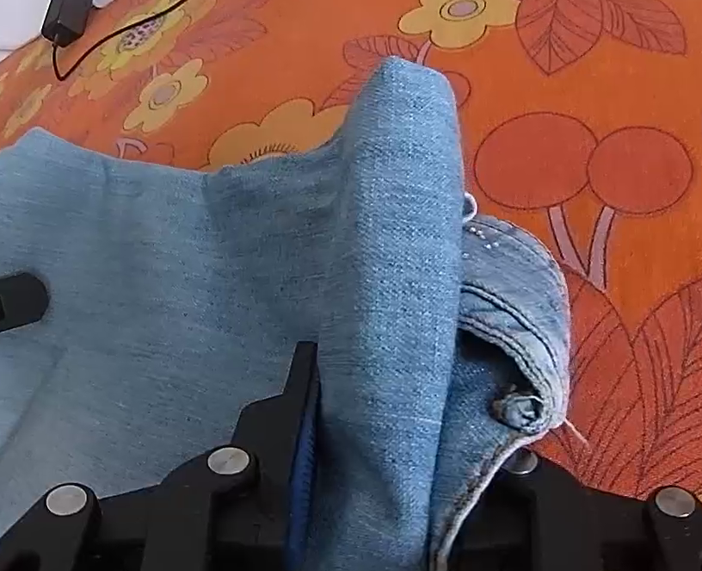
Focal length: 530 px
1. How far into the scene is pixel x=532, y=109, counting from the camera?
~8.0 in
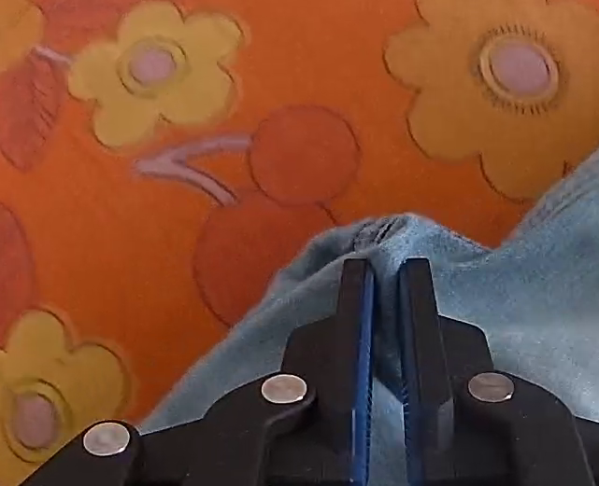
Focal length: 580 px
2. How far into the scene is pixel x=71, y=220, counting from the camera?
~7.3 in
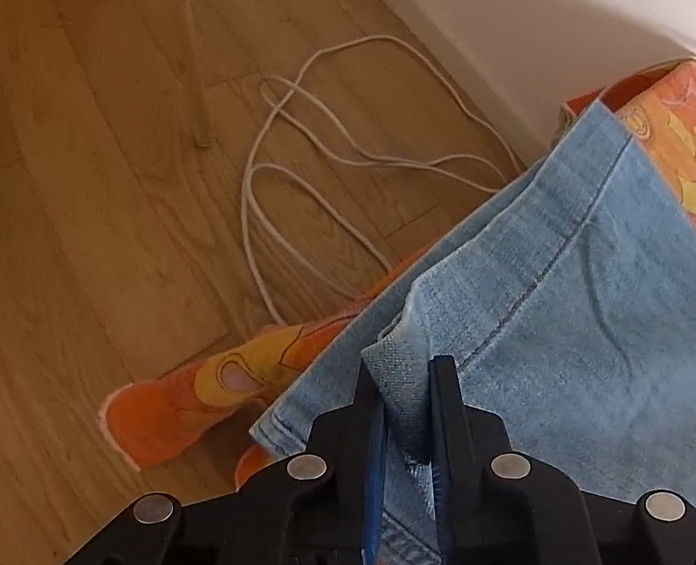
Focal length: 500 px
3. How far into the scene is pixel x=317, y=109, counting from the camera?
~25.0 in
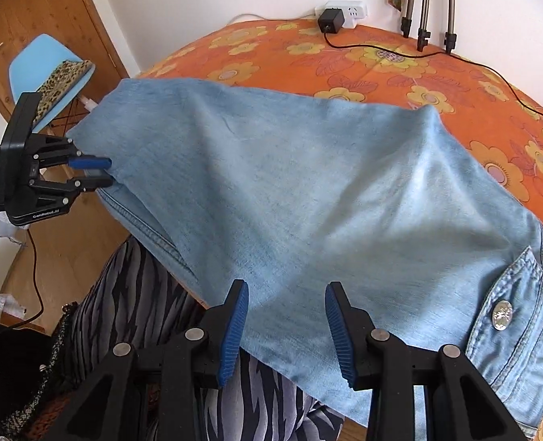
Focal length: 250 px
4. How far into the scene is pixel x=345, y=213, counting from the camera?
~7.0 in
